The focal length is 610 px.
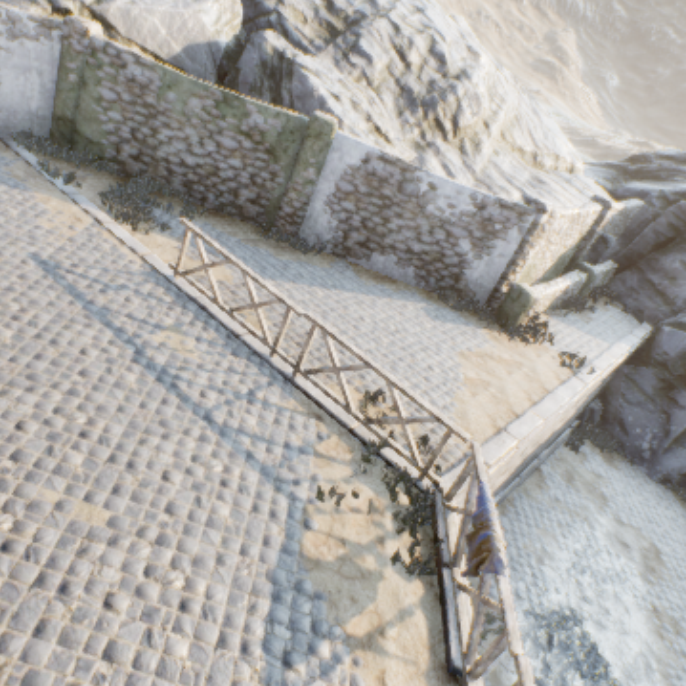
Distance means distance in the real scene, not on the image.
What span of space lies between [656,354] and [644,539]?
21.5ft

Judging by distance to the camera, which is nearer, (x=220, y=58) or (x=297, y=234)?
(x=297, y=234)

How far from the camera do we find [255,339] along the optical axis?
11570mm

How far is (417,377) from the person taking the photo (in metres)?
12.9

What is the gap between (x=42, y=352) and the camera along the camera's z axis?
8987 mm

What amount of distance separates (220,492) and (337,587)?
196 centimetres

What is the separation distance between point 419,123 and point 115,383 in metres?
16.2

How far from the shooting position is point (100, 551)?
6577mm

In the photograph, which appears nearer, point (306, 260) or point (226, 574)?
point (226, 574)

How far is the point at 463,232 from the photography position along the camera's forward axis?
16521 millimetres

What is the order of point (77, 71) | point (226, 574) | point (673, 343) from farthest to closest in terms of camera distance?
point (673, 343)
point (77, 71)
point (226, 574)

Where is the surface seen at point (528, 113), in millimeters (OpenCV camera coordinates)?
(8418, -10560, 29618)

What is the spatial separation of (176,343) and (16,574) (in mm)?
5205

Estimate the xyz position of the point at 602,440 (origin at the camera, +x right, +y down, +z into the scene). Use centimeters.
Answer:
(849, 327, 2093)

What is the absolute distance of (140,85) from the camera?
15.1 meters

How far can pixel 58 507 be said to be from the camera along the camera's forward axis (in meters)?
6.83

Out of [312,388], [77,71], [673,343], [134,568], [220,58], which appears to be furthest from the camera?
[673,343]

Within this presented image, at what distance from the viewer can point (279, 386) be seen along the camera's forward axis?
35.0 feet

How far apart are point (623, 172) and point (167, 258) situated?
28.1 m

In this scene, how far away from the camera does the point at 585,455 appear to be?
65.4 ft

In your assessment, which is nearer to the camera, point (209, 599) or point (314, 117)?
point (209, 599)

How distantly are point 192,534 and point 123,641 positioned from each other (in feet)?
5.26

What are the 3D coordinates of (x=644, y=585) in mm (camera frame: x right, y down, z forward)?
(7334, 5988, 15480)
